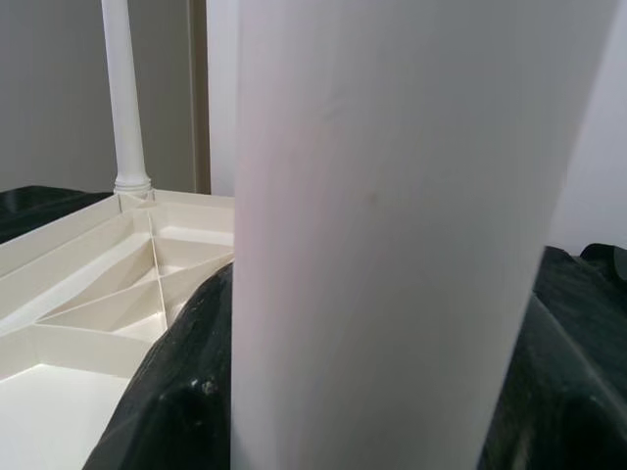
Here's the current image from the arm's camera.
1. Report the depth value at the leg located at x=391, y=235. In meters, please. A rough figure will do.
0.06 meters
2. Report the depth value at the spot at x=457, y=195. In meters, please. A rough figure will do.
0.05 meters
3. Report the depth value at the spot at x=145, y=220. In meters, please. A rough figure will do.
0.47 meters
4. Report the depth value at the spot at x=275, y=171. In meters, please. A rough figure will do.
0.06 meters
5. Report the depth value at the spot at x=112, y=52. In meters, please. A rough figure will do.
0.49 meters
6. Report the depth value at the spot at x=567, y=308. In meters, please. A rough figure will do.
0.38 meters
